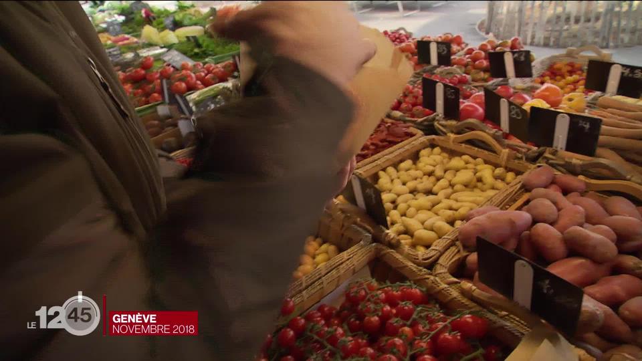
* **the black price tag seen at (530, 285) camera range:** 685 millimetres
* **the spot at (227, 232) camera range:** 405 millimetres
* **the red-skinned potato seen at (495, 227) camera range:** 858 millimetres
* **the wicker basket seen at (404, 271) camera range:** 887 millimetres
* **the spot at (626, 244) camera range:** 816 millimetres
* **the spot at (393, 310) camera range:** 801 millimetres
